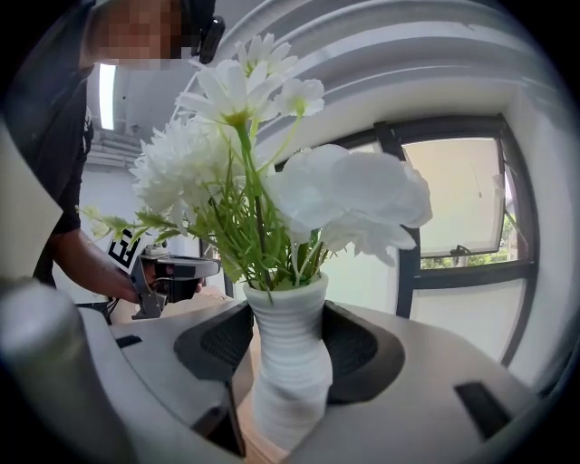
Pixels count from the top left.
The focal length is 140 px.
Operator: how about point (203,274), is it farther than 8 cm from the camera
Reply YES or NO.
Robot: YES
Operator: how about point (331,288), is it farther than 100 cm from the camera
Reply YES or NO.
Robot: NO
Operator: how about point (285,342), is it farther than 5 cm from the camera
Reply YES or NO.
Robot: YES
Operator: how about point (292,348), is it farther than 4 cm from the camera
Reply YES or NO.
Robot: YES
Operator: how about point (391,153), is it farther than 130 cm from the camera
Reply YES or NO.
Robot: NO
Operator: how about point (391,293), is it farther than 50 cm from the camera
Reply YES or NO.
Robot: YES
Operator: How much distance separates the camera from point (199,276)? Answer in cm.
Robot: 19.2
